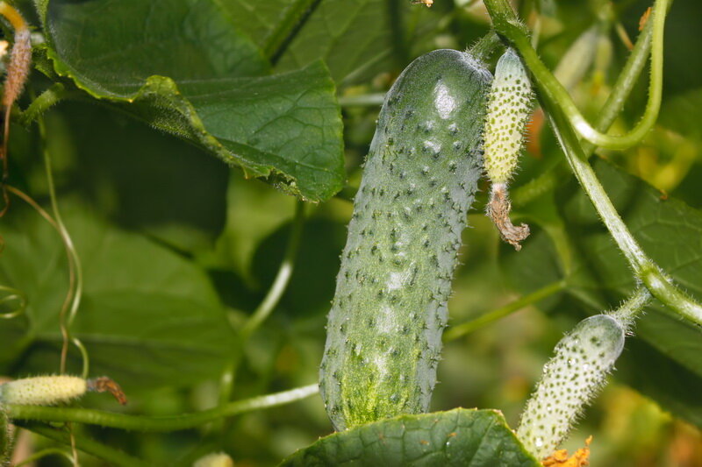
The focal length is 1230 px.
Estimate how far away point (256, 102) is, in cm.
35.6
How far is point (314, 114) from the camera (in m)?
0.36
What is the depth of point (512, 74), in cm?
32.5
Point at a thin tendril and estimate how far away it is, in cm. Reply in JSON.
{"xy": [72, 266], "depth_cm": 41.6}
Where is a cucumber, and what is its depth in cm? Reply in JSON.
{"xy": [404, 242], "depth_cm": 33.8}
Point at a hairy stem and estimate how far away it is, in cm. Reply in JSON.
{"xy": [157, 421], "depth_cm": 37.4}
